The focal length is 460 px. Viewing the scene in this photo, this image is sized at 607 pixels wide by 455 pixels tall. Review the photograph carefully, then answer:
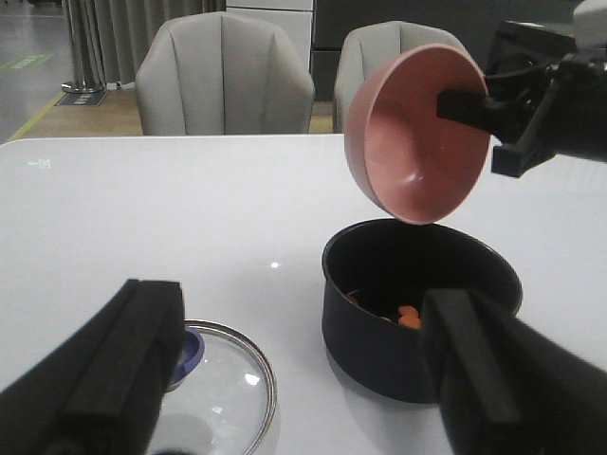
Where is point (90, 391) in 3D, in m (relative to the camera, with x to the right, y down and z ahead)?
(-0.032, 0.028, 0.070)

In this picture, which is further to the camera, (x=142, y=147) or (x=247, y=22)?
(x=247, y=22)

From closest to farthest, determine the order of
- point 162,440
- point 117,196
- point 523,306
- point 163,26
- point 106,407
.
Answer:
1. point 106,407
2. point 162,440
3. point 523,306
4. point 117,196
5. point 163,26

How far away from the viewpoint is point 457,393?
3.29 inches

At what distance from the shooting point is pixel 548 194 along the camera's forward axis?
76.5 cm

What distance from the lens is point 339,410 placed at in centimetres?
38.2

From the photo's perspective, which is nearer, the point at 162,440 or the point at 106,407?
the point at 106,407

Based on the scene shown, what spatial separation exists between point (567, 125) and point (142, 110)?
1.10 metres

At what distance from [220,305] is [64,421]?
427mm

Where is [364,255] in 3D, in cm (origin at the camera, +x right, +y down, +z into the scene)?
(6.3, 5.1, 48.7)

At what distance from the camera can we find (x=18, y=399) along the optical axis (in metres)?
0.07

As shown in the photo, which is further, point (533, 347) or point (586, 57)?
point (586, 57)

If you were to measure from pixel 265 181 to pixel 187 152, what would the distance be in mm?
180

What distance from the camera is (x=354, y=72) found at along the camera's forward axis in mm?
1308

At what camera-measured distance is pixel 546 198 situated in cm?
75.4

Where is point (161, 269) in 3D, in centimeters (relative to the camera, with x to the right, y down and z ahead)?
(-16.3, 7.2, 53.3)

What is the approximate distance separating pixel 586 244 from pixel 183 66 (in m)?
1.04

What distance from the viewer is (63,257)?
1.788 ft

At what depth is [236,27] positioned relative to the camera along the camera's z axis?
132.0 centimetres

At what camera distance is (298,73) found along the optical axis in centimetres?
127.5

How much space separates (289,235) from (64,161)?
42.2 cm

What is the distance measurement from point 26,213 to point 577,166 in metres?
0.93

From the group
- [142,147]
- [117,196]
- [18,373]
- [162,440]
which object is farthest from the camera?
[142,147]
